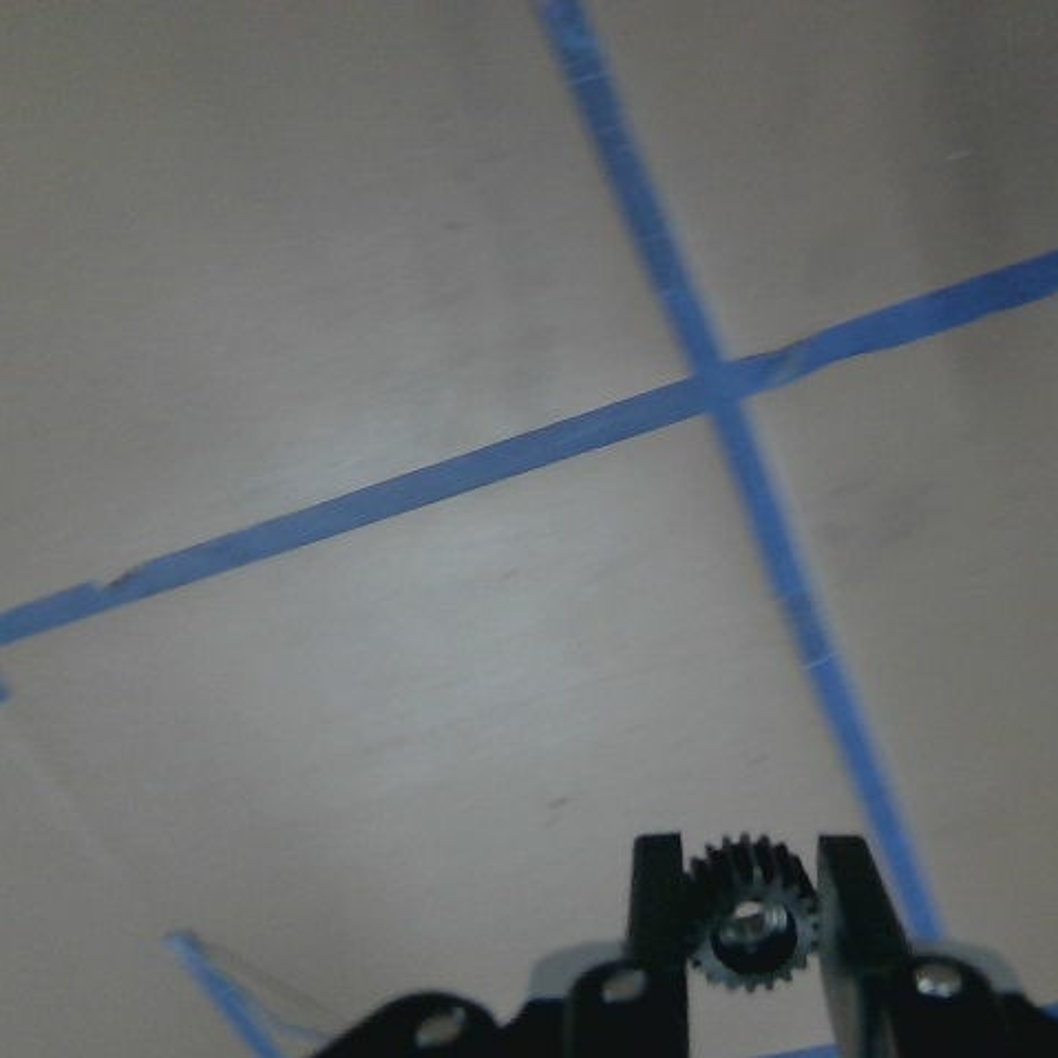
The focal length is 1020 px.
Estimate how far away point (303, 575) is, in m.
0.291
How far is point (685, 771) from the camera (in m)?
0.310
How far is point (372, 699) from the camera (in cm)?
30.7
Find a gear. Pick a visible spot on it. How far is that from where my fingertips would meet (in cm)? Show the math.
Where the fingertips would meet: pixel (751, 907), depth ≈ 16.0 cm
Gear: pixel (749, 889), depth ≈ 15.1 cm
Forward = object depth - fingertip depth = 15.1 - 16.0 = -0.9 cm
Right of the fingertips ≈ -0.1 cm
Down from the fingertips ≈ -0.6 cm
Total distance = √(forward² + right² + down²) = √((-0.9)² + (-0.1)² + (-0.6)²) = 1.1 cm
